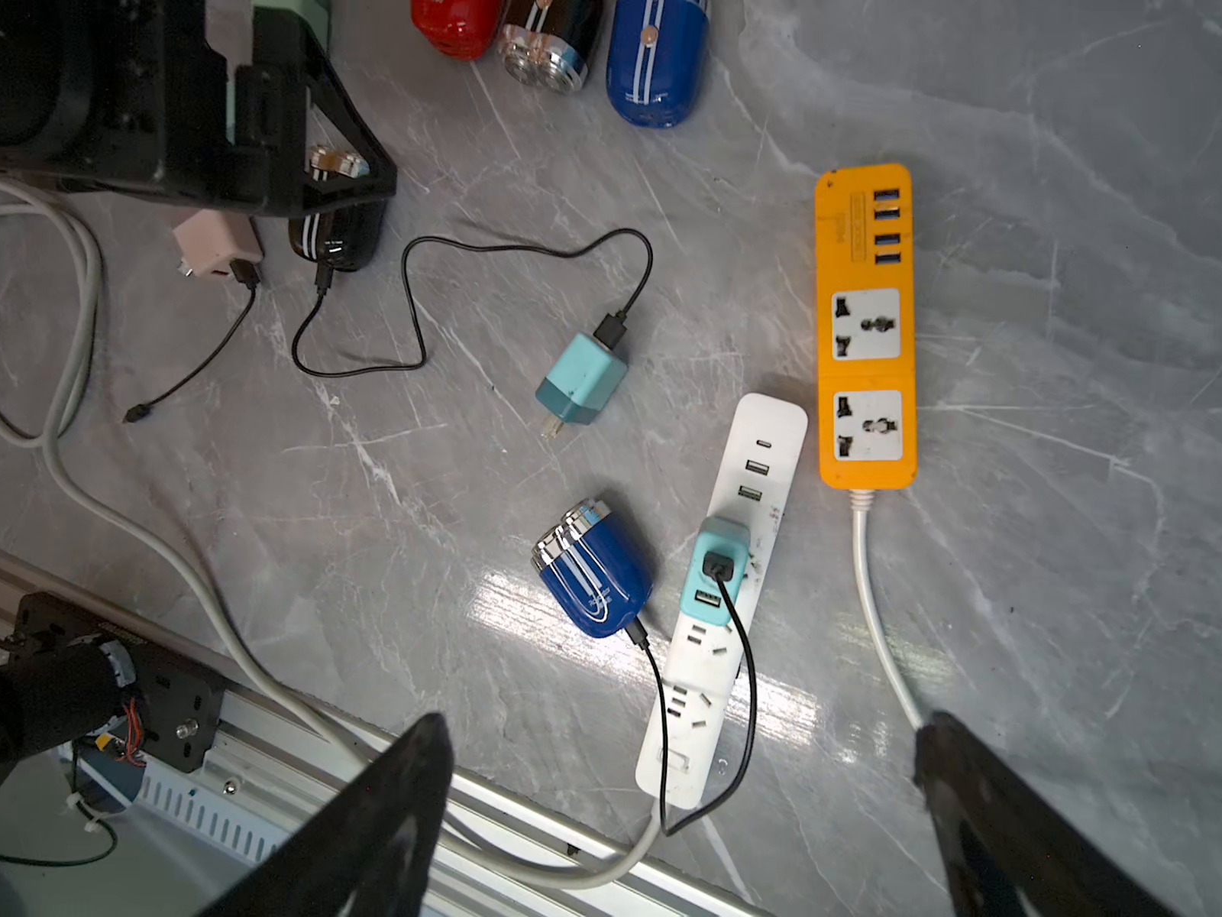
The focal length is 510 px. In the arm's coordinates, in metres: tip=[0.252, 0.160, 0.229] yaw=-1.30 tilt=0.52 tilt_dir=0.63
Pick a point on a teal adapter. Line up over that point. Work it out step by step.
Teal adapter: pixel (719, 552)
Going straight down, the gripper lands at: (756, 555)
Offset right in the picture ≈ -0.014 m
Offset up in the picture ≈ 0.008 m
Picture right, in the arm's axes = (cos(yaw), sin(yaw)) = (cos(-1.30), sin(-1.30)) = (0.267, -0.964)
Picture up, in the arm's axes = (-sin(yaw), cos(yaw)) = (0.964, 0.267)
Move = offset right * picture right + offset up * picture up = -0.014 * (0.267, -0.964) + 0.008 * (0.964, 0.267) = (0.004, 0.016) m
Target = tip + move = (0.252, 0.160) + (0.004, 0.016) = (0.256, 0.176) m
Distance to move = sqrt(0.004^2 + 0.016^2) = 0.016 m
Lined up already (within 0.02 m)? 0.016 < 0.02, so yes
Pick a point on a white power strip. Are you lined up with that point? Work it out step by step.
White power strip: pixel (771, 425)
Going straight down, the gripper lands at: (756, 555)
Offset right in the picture ≈ 0.007 m
Offset up in the picture ≈ 0.067 m
Picture right, in the arm's axes = (cos(yaw), sin(yaw)) = (cos(-1.30), sin(-1.30)) = (0.267, -0.964)
Picture up, in the arm's axes = (-sin(yaw), cos(yaw)) = (0.964, 0.267)
Move = offset right * picture right + offset up * picture up = 0.007 * (0.267, -0.964) + 0.067 * (0.964, 0.267) = (0.066, 0.011) m
Target = tip + move = (0.252, 0.160) + (0.066, 0.011) = (0.318, 0.171) m
Distance to move = sqrt(0.066^2 + 0.011^2) = 0.067 m
Lined up (within 0.02 m)? 0.067 >= 0.02, so no
